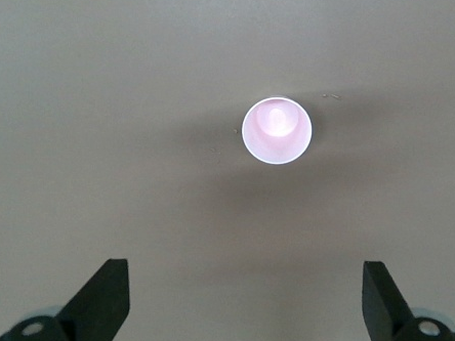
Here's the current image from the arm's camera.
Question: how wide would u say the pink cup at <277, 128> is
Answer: Around 0.086 meters.

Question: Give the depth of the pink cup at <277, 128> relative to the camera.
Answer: Around 0.520 meters.

